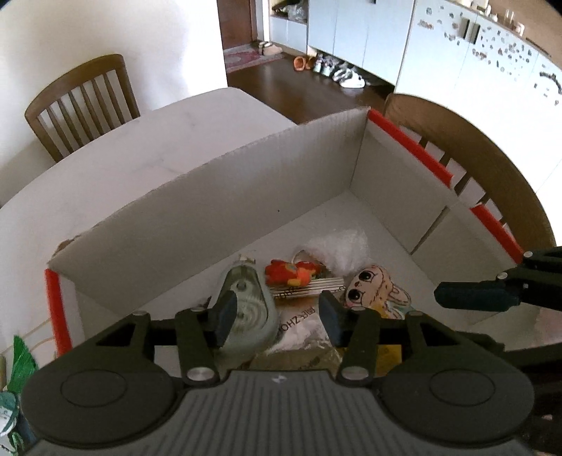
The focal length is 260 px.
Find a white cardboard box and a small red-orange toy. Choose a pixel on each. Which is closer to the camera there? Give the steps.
White cardboard box: pixel (344, 170), depth ≈ 25.0 cm
Small red-orange toy: pixel (280, 273), depth ≈ 20.3 cm
Depths: 20.3 < 25.0
Answer: small red-orange toy
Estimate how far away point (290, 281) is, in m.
0.202
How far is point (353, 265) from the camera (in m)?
0.217
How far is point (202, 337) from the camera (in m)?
0.081
